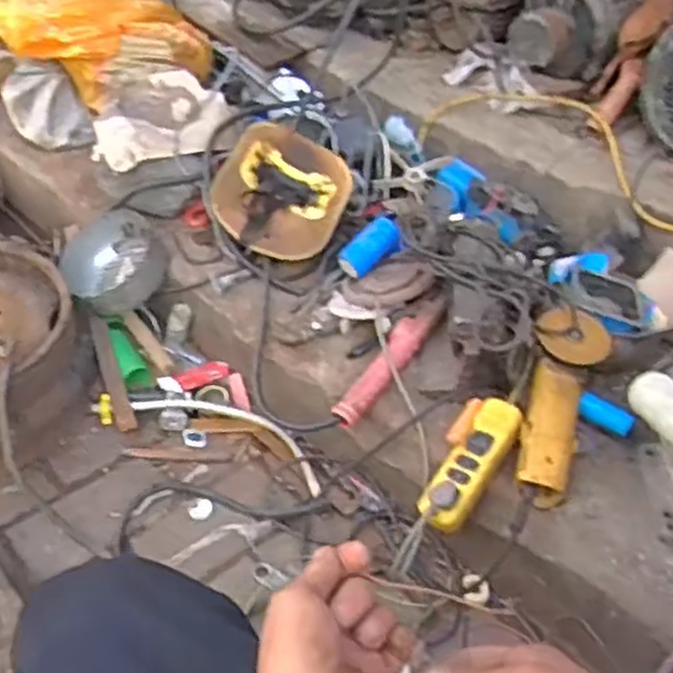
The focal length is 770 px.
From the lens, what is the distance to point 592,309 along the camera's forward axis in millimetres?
1173

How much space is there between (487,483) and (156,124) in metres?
0.90

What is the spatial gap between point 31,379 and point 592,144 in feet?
3.46

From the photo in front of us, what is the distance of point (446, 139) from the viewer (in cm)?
153.7

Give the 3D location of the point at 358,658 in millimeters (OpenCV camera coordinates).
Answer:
(13, 197, 470)

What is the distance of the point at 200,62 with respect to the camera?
1.61 metres

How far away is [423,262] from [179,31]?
2.648 ft

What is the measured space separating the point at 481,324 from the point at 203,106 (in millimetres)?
743

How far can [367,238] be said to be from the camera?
1266mm

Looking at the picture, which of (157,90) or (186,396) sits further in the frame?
(157,90)

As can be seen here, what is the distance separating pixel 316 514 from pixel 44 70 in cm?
112.4

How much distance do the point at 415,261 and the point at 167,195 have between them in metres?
0.49

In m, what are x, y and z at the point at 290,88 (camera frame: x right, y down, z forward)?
(-0.101, -0.532, 1.677)

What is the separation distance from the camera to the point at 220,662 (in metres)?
0.48

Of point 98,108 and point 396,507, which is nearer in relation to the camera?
point 396,507

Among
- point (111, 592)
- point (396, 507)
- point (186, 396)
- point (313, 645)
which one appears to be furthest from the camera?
point (186, 396)

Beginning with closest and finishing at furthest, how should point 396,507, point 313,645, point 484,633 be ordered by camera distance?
point 313,645 → point 484,633 → point 396,507

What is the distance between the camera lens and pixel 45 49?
1536 mm

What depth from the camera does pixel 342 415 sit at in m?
1.11

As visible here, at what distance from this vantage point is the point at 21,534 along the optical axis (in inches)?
43.16

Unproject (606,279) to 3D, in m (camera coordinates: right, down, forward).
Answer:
(0.428, -0.089, 1.259)

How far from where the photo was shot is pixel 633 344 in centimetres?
114.8

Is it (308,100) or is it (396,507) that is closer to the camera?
(396,507)
